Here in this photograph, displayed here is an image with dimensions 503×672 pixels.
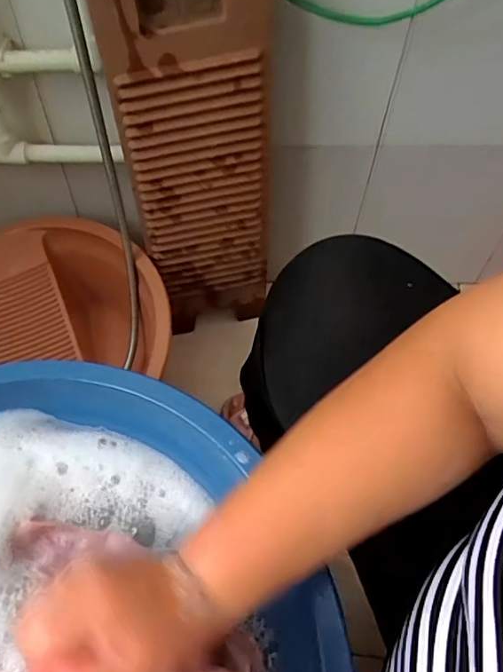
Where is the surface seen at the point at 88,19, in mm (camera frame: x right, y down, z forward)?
(-180, -342, 559)

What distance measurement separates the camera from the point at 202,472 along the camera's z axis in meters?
0.440

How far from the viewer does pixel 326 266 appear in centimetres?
42.5

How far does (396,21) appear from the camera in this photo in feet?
2.018

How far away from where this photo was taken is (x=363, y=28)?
62.8cm

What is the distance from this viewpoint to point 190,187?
29.25 inches

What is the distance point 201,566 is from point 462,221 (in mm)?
860

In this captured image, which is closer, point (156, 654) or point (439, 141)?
point (156, 654)

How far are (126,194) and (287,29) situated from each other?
1.053 ft

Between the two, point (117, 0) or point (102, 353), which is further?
point (102, 353)

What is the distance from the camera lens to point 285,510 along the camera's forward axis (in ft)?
0.913

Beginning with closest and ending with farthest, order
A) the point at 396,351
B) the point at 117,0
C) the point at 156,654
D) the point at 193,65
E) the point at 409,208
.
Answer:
the point at 156,654
the point at 396,351
the point at 117,0
the point at 193,65
the point at 409,208

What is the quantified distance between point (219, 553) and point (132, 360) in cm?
62.9

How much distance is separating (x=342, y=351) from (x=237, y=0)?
0.406m

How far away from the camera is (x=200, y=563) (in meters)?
0.271

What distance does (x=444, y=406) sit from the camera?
0.279m

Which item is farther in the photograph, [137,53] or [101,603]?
[137,53]

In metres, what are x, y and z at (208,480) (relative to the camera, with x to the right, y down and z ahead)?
(-0.040, 0.130, 0.438)

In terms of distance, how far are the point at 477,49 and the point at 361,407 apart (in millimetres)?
549

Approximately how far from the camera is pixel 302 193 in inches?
36.60

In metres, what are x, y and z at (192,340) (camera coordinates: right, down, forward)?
(-0.116, 0.012, 0.968)

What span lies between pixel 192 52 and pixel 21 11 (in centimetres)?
22.8

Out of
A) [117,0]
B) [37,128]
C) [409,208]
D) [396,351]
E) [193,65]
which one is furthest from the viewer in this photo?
[409,208]
